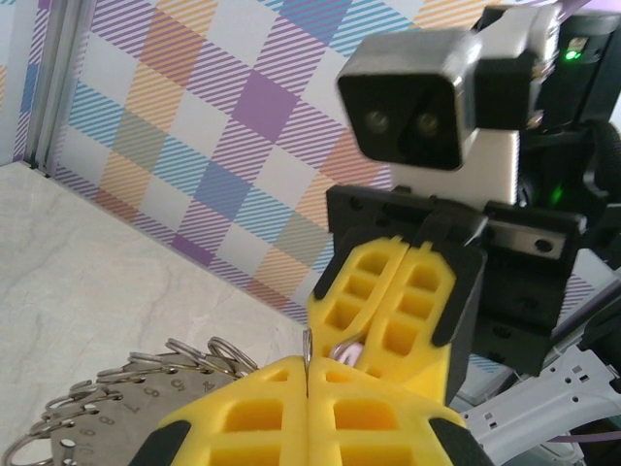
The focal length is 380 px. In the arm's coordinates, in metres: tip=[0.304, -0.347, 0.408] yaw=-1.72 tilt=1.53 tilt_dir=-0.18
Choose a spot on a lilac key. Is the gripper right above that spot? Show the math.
Lilac key: pixel (347, 351)
Spot straight below the gripper: below the picture
Offset right in the picture ~ 0.015 m
Offset up in the picture ~ 0.018 m
Picture right, in the arm's axes = (cos(yaw), sin(yaw)) = (cos(-1.72), sin(-1.72)) = (-0.149, -0.989)
Picture up, in the arm's axes = (-sin(yaw), cos(yaw)) = (0.989, -0.149)
Move = offset right * picture right + offset up * picture up = 0.015 * (-0.149, -0.989) + 0.018 * (0.989, -0.149) = (0.016, -0.018) m
Target = tip + move = (0.304, -0.347) + (0.016, -0.018) = (0.320, -0.365) m
Length of the move = sqrt(0.016**2 + (-0.018)**2) = 0.024 m
Lined up (within 0.02 m)? 0.024 >= 0.02, so no
